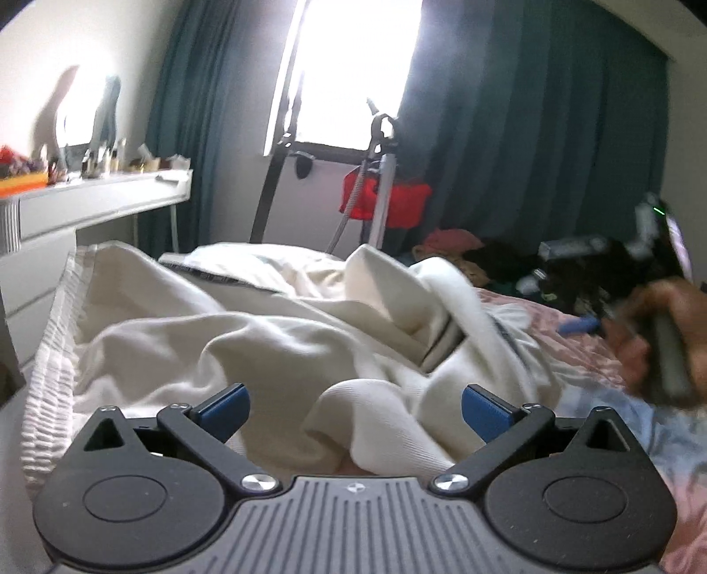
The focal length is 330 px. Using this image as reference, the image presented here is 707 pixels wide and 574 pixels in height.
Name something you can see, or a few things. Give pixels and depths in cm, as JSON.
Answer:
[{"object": "white dresser", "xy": [89, 208], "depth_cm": 85.5}, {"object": "red bag", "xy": [406, 206], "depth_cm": 129.1}, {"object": "cream-white garment", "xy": [248, 336], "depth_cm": 27.0}]

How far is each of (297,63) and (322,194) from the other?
0.837m

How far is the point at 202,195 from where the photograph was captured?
1635 mm

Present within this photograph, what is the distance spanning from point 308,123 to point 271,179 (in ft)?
3.213

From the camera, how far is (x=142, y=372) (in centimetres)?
24.9

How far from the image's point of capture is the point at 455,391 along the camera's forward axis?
0.719 ft

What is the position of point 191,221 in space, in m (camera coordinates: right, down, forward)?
(-0.951, -0.494, 1.676)

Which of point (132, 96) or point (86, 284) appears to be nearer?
point (86, 284)

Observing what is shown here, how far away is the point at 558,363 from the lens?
496 mm

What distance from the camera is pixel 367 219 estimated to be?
1261 millimetres

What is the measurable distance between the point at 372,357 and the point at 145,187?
4.674 ft

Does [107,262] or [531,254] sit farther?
[531,254]

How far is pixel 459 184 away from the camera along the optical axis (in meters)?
1.574

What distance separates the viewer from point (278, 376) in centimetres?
25.8

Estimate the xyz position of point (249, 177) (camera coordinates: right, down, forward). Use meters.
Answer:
(-0.616, -0.740, 1.711)

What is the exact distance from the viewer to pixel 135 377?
0.243 metres

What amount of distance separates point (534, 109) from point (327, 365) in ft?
6.069
